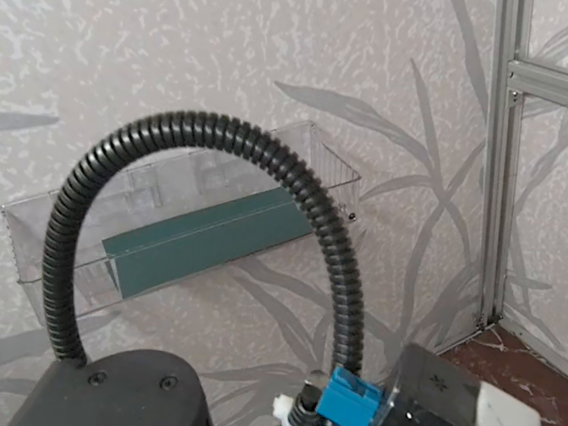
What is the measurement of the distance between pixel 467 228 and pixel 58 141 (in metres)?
0.606

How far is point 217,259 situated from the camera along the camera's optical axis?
23.21 inches

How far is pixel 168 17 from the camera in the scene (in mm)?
606

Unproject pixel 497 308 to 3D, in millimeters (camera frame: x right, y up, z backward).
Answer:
(373, -159, -960)

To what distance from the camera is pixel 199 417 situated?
17.8 centimetres

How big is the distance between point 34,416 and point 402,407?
0.121 meters

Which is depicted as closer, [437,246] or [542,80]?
[542,80]

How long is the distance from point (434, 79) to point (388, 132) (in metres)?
0.088

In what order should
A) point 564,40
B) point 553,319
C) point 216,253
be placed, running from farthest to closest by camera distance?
1. point 553,319
2. point 564,40
3. point 216,253

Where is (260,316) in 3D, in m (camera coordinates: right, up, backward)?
(-0.031, -0.139, -0.790)

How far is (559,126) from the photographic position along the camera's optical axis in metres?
0.761

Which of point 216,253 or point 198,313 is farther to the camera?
point 198,313

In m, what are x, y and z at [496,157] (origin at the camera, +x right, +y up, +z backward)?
(0.319, 0.073, -0.850)

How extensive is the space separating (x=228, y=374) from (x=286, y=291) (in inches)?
5.58

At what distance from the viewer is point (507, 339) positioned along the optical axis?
2.922ft

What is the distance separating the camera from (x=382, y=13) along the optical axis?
70.4 centimetres

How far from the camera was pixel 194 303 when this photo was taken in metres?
0.737

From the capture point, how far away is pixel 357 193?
783mm

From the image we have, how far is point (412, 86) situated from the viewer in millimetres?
760

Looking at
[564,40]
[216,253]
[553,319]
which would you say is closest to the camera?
[216,253]

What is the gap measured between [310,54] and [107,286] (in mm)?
334

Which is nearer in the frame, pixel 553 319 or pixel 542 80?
pixel 542 80

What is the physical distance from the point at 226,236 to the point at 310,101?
0.208m
